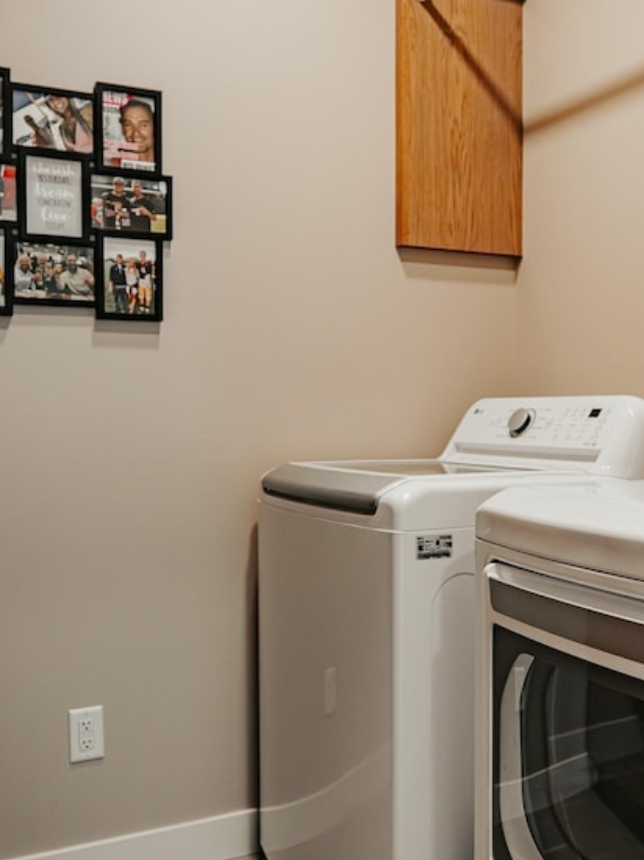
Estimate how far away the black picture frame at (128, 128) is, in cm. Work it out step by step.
Endpoints: (126, 87), (126, 171)
Physical size: about 17.3 cm
Apparent size = 171 - 87 = 84 px
Focal length: about 990 px
Distance from the camera = focal length * physical size / apparent size = 990 * 17.3 / 84 = 203.9 cm
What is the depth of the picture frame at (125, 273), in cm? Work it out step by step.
Endpoints: (127, 236), (127, 321)
Physical size: about 17.8 cm
Apparent size = 321 - 236 = 85 px
Distance from the camera = focal length * physical size / apparent size = 990 * 17.8 / 85 = 207.3 cm
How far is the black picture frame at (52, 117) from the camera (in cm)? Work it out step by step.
Endpoints: (11, 120), (95, 120)
Physical size: about 16.6 cm
Apparent size = 95 - 11 = 84 px
Distance from the camera = focal length * physical size / apparent size = 990 * 16.6 / 84 = 195.6 cm
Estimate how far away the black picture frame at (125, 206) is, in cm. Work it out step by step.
Endpoints: (88, 206), (172, 206)
Physical size: about 17.3 cm
Apparent size = 172 - 88 = 84 px
Distance from the camera = focal length * physical size / apparent size = 990 * 17.3 / 84 = 203.9 cm
